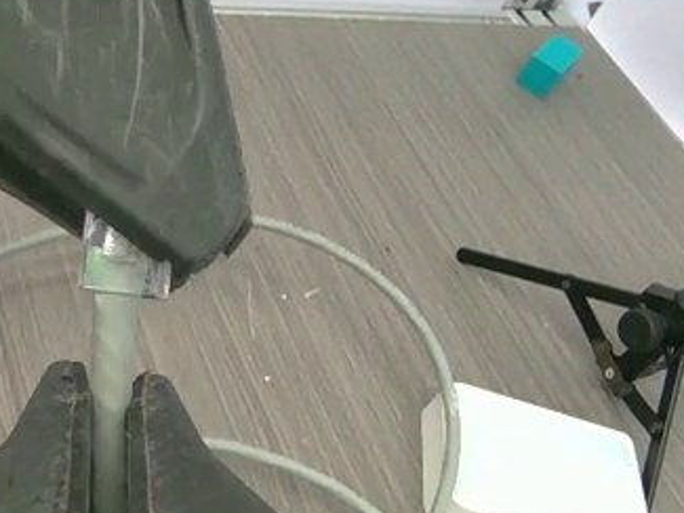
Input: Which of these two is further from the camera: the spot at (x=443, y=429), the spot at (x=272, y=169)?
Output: the spot at (x=272, y=169)
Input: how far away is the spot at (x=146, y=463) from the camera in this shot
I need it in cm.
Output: 9.6 centimeters
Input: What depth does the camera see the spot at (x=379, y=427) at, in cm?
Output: 46.0 centimeters
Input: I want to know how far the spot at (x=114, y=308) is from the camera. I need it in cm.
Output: 12.2 centimeters
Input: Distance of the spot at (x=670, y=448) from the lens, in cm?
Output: 53.5 centimeters
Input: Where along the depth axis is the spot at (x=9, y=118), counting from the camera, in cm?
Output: 10.2 centimeters
